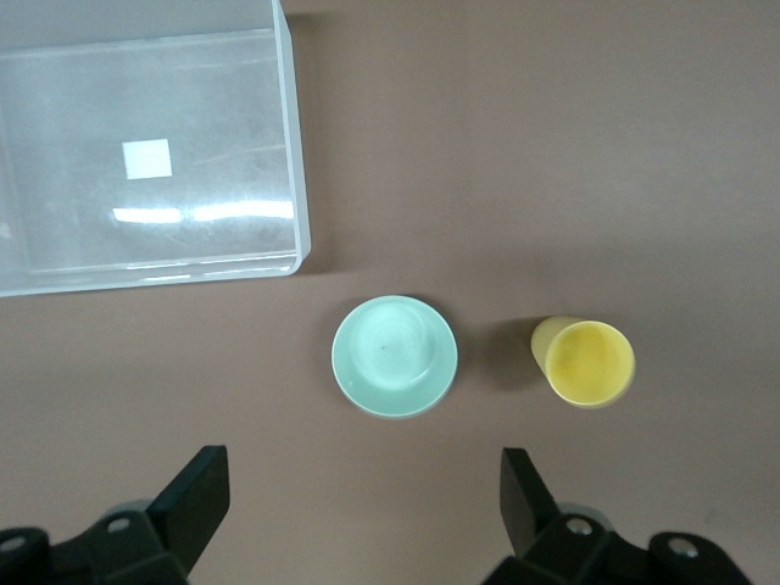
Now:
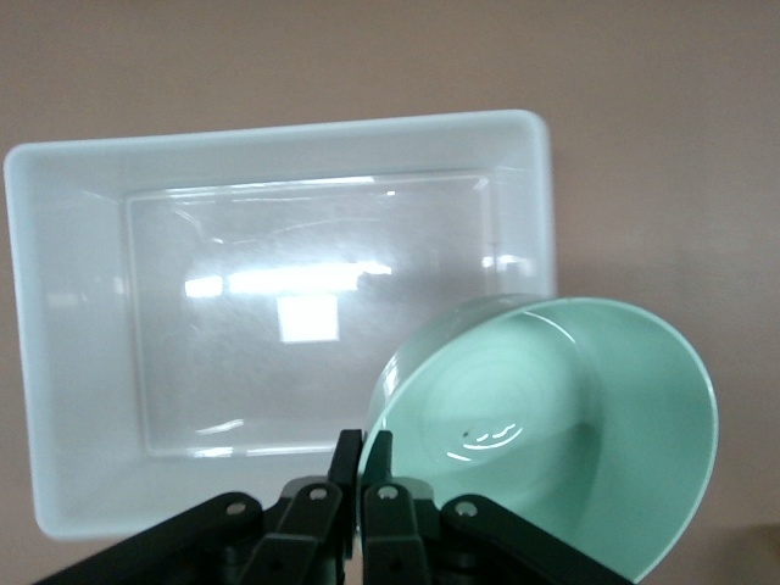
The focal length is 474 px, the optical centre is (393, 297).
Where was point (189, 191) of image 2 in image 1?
[38, 51]
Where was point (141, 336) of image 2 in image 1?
[14, 176]
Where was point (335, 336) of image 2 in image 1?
[170, 173]
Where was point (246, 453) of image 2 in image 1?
[107, 269]
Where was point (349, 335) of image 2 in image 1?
[180, 171]
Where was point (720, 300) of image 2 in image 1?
[477, 136]
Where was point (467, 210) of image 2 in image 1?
[268, 64]
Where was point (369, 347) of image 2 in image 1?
[197, 181]
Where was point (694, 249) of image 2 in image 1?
[454, 93]
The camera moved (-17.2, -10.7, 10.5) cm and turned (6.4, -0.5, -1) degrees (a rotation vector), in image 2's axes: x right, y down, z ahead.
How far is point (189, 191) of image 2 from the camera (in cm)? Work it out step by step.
In image 1: (38, 51)
Lens distortion: small
Without the rotation = (38, 51) rotated by (-6.4, 0.5, 1) degrees = (65, 110)
Shift in x = 65 - 189 = -124 px
Pixels from centre = 65 - 393 = -328 px
Depth = (focal length × move right - pixels from centre × move ahead) / shift = (474 × (-17.2) - (-328) × 10.5) / (-124) = (-8152.8 - (-3444)) / (-124) = -4708.8 / (-124) = 38.0 cm
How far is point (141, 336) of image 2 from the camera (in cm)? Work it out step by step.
In image 1: (14, 176)
Lens distortion: small
Without the rotation = (14, 176) rotated by (-6.4, 0.5, 1) degrees = (31, 225)
Shift in y = 225 - 336 = -111 px
Pixels from centre = 225 - 297 = -72 px
Depth = (focal length × move down - pixels from centre × move ahead) / shift = (474 × (-10.7) - (-72) × 10.5) / (-111) = (-5071.8 - (-756)) / (-111) = -4315.8 / (-111) = 38.9 cm
